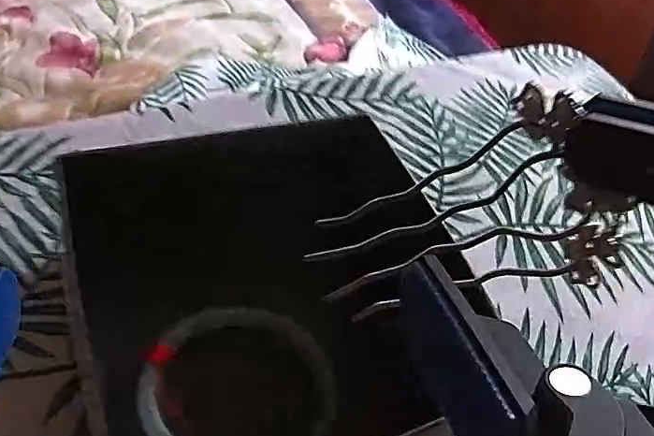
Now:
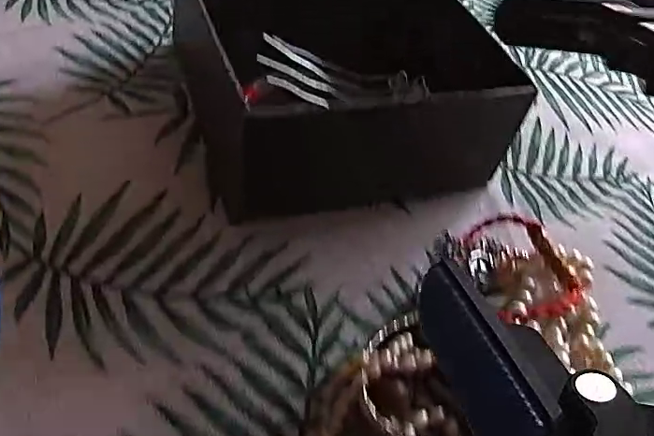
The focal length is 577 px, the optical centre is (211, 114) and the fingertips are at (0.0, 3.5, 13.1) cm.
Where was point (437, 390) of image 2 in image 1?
out of view
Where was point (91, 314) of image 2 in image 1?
out of view
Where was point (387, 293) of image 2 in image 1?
out of view
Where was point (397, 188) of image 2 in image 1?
out of view
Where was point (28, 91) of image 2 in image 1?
out of view
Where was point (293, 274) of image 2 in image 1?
out of view
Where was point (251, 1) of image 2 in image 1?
[140, 225]
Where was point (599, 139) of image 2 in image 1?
[597, 327]
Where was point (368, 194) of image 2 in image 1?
out of view
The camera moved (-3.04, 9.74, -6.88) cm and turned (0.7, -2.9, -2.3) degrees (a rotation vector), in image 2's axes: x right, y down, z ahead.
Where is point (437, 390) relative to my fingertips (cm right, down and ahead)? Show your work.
In image 1: out of view, so can't triangulate
Depth: about 16.5 cm
Right of the camera: about 7.5 cm
Down from the camera: about 9.2 cm
Offset = (right, down, depth) - fingertips = (7.5, 9.2, 16.5) - (0.0, 3.5, 13.1) = (7.5, 5.7, 3.4) cm
Would the fingertips close on that exact spot? no
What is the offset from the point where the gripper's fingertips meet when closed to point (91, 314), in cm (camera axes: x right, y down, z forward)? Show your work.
In image 1: out of view, so can't triangulate
Depth: about 18.3 cm
Right of the camera: about -4.0 cm
Down from the camera: about 6.7 cm
Offset = (right, down, depth) - fingertips = (-4.0, 6.7, 18.3) - (0.0, 3.5, 13.1) = (-4.0, 3.2, 5.2) cm
Would the fingertips close on that exact spot? no
